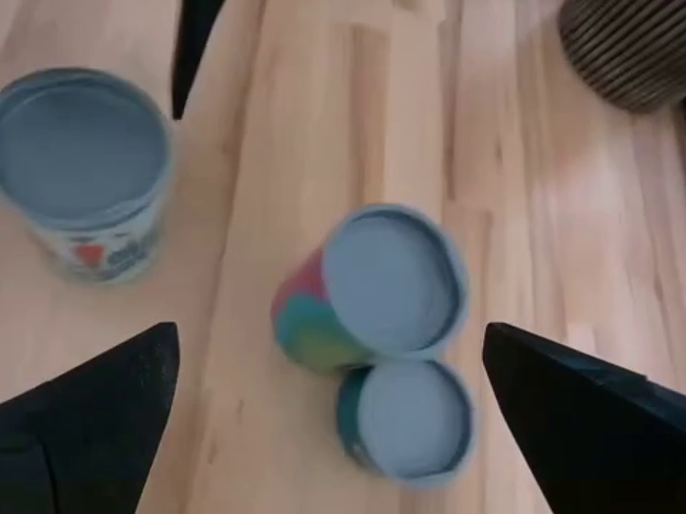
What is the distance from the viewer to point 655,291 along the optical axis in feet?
1.207

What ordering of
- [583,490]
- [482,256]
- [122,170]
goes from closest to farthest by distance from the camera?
[583,490] < [122,170] < [482,256]

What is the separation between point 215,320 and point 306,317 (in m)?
0.062

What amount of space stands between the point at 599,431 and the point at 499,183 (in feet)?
0.943

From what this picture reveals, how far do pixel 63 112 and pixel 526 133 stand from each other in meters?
0.323

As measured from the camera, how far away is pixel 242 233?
0.258m

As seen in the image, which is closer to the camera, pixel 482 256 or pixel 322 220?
pixel 322 220

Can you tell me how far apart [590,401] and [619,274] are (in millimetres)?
325

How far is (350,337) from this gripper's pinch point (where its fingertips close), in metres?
0.069

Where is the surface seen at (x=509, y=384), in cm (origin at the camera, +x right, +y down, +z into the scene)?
(3.5, 2.7, 10.1)

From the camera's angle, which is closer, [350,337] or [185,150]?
[350,337]

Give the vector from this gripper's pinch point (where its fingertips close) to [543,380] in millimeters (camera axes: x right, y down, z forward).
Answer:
(38, 4, -20)

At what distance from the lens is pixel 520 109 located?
37.7 cm

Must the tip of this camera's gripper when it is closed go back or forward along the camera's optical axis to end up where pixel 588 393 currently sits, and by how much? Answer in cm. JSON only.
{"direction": "back", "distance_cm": 3.0}

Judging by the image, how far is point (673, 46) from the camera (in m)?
0.363

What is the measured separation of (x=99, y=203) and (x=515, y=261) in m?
0.265

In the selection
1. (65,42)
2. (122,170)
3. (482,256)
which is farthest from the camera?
(482,256)

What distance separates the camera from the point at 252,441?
0.226 m

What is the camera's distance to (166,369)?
92mm

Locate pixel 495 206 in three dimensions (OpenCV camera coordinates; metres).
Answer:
(0.105, -0.035, 0.336)

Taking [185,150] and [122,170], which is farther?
[185,150]

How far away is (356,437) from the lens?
223 millimetres

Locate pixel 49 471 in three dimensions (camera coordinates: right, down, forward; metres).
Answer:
(-0.037, 0.027, 0.055)

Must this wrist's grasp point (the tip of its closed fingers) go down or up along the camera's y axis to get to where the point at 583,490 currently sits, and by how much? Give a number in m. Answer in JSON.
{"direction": "down", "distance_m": 0.020}

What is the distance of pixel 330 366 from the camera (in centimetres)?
22.7

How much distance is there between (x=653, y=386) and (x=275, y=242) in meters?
0.208

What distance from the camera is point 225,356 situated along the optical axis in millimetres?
234
